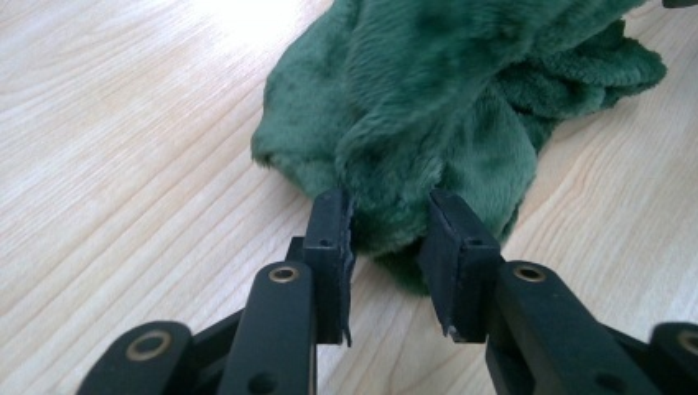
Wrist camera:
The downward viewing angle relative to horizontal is 66 degrees.
